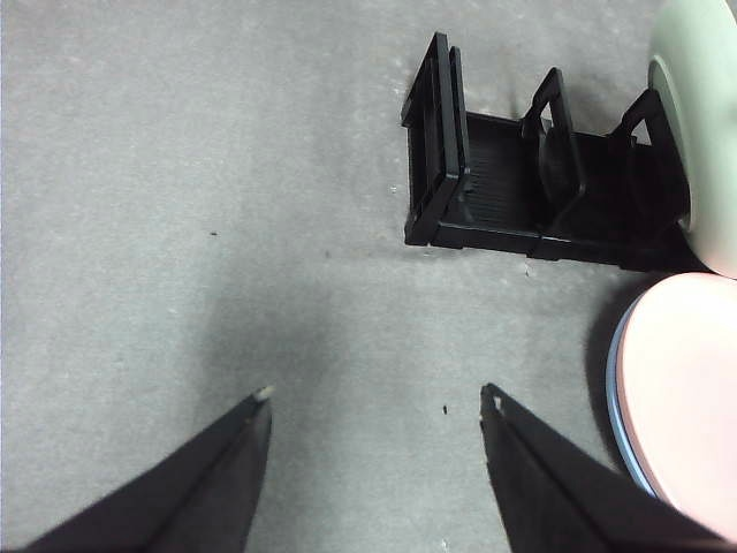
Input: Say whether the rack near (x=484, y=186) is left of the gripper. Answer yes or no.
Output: No
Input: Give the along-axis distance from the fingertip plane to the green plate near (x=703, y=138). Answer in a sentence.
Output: Moving straight along its axis, the tool tip reaches the level of the green plate near (x=703, y=138) after 7.8 in.
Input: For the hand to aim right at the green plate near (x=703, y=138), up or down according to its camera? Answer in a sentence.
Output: In the wrist camera image, pointing straight at the green plate near (x=703, y=138) requires the gripper to move up.
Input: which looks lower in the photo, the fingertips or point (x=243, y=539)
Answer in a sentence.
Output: Point (x=243, y=539) is lower in the photo.
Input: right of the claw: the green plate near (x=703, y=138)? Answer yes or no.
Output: Yes
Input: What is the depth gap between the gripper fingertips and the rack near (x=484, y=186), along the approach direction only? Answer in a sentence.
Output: Ignoring sideways offset, the rack near (x=484, y=186) is ahead of the fingertips along the approach axis by 11.5 in.
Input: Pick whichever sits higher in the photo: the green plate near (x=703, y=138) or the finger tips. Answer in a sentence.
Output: In the photo, the green plate near (x=703, y=138) appears higher than the finger tips.
